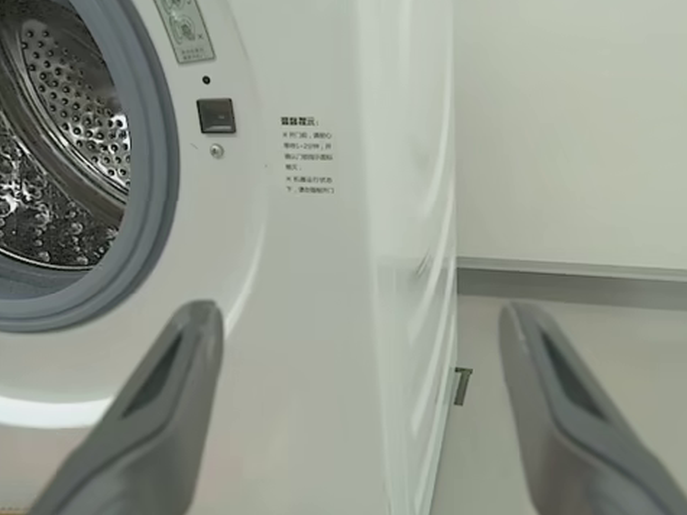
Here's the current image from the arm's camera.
* **the surface at 600,60 camera depth:** 97.0 cm
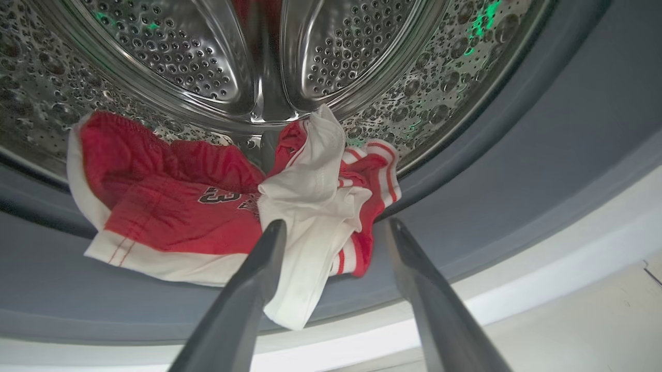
* **the surface at 282,358 camera depth:** 17.5 cm
